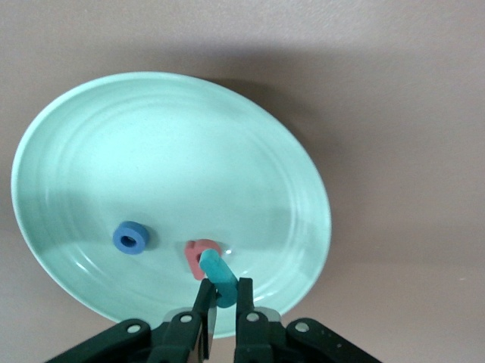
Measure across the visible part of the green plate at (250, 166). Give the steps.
Physical size ~ 18.7 cm
Edges: (14, 211), (322, 182)
Apparent size = sqrt((322 - 14)**2 + (211 - 182)**2) = 309 px
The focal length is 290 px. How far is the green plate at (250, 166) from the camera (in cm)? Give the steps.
Distance = focal length * physical size / apparent size = 290 * 18.7 / 309 = 17.6 cm
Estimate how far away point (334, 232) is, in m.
0.208
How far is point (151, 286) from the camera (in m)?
0.229
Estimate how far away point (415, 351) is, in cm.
26.0
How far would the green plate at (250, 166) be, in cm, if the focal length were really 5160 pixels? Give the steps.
Distance = focal length * physical size / apparent size = 5160 * 18.7 / 309 = 312.3 cm
